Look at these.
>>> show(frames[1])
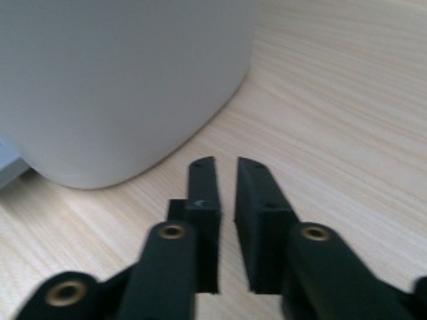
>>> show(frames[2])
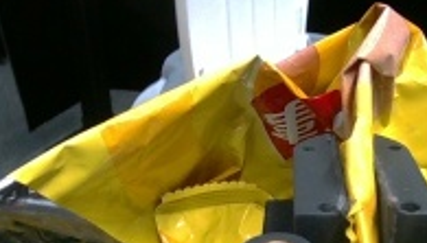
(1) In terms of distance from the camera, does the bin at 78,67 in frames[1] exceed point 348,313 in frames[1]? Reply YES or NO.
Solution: YES
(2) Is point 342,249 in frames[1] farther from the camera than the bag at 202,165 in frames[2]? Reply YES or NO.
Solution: NO
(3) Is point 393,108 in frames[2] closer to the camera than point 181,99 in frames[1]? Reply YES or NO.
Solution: YES
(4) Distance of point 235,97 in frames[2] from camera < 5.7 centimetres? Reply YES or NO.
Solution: NO
